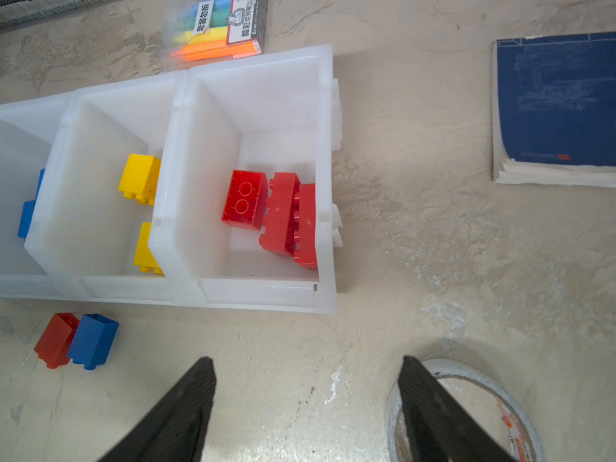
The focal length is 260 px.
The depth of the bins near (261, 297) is 0.201 m.
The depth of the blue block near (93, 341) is 0.253 m.
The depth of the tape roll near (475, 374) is 0.173 m.
